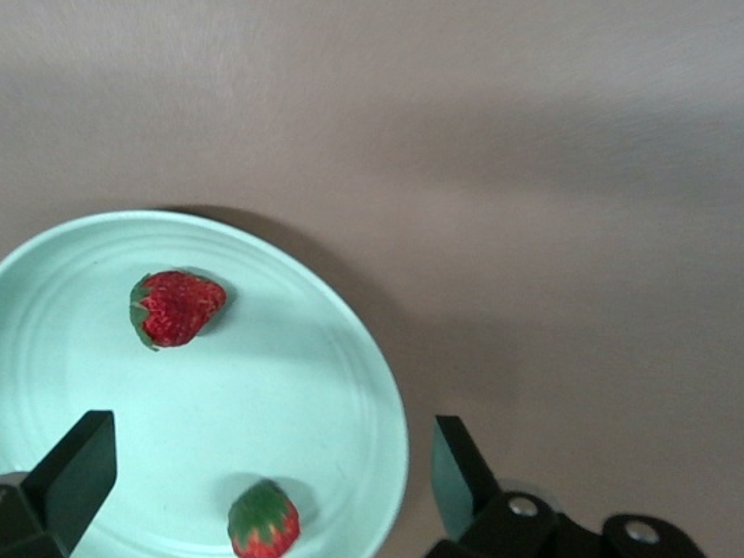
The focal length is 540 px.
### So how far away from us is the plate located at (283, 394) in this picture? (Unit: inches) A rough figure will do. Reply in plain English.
The camera sees the plate located at (283, 394) at a depth of 9 inches.

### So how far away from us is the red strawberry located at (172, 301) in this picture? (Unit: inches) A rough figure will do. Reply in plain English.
The camera sees the red strawberry located at (172, 301) at a depth of 8 inches.

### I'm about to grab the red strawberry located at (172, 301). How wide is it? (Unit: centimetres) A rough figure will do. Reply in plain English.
The red strawberry located at (172, 301) is roughly 3 centimetres across.

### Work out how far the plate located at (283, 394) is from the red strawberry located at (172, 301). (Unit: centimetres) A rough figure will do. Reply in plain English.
The estimated distance from the red strawberry located at (172, 301) to the plate located at (283, 394) is 7 centimetres.

